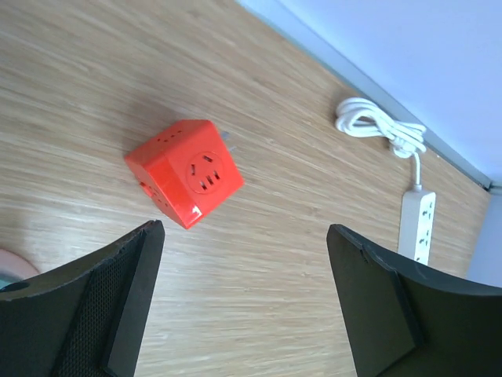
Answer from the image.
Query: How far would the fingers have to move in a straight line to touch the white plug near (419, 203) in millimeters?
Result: 430
